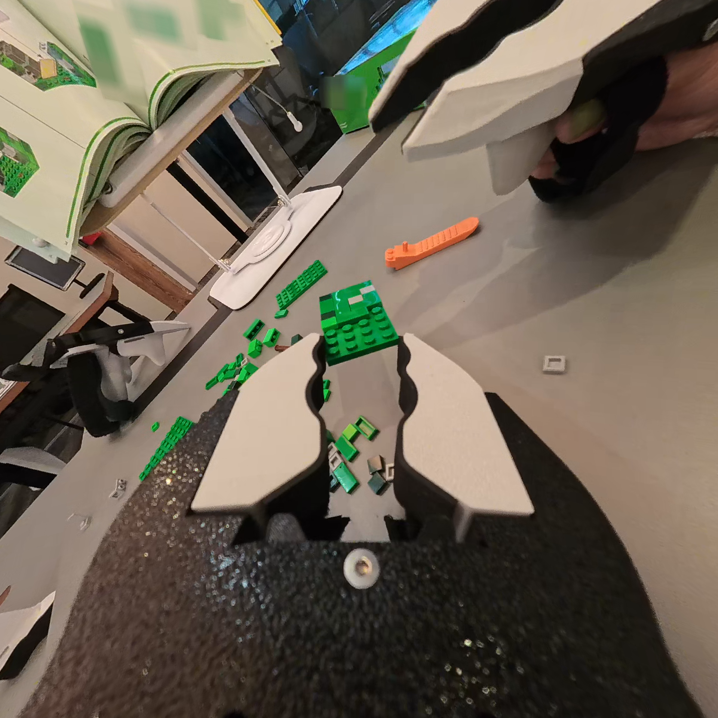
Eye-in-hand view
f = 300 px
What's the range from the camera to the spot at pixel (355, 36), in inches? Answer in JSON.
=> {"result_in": 121}
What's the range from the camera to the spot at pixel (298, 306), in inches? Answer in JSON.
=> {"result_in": 12}
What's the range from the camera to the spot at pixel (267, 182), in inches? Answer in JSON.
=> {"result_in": 144}
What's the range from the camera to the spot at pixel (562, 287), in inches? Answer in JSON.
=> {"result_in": 6}
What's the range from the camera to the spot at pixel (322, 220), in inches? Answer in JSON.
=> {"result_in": 16}
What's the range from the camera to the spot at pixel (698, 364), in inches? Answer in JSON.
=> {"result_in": 4}
